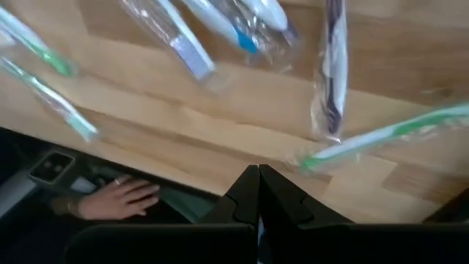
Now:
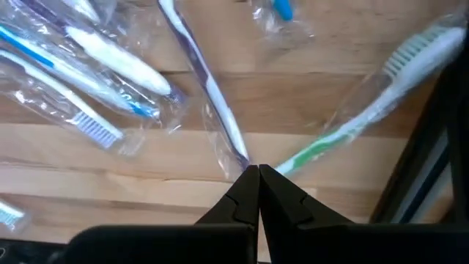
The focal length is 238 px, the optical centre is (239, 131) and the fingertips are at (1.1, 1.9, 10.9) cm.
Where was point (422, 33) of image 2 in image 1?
out of view
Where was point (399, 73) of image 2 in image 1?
out of view
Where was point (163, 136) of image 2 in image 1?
[259, 76]
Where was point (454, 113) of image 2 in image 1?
out of view
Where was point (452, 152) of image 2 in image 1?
out of view
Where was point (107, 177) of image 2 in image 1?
[181, 109]
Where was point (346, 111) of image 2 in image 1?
out of view
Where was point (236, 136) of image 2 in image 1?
[340, 89]
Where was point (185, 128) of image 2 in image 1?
[289, 72]
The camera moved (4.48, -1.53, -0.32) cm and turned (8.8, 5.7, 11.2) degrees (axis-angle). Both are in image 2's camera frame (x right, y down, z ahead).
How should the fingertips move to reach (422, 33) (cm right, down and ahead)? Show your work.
Same point in image 1: out of view, so can't triangulate
Depth by eye ≈ 11.1 cm
Right of the camera ≈ 8.7 cm
Down from the camera ≈ -4.7 cm
Offset = (right, down, depth) − fingertips = (8.7, -4.7, 11.1) − (1.1, 1.9, 10.9) = (7.6, -6.6, 0.2) cm
Between the fingers? no
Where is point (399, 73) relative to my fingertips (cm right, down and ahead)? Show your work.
Same point in image 1: out of view, so can't triangulate
Depth by eye ≈ 11.8 cm
Right of the camera = (x − centre x) × depth / focal length = (399 − 239) × 11.8 / 238 = 7.9 cm
Down from the camera = (y − centre y) × depth / focal length = (73 − 131) × 11.8 / 238 = -2.9 cm
Offset = (right, down, depth) − fingertips = (7.9, -2.9, 11.8) − (1.1, 1.9, 10.9) = (6.8, -4.8, 0.9) cm
Between the fingers? no
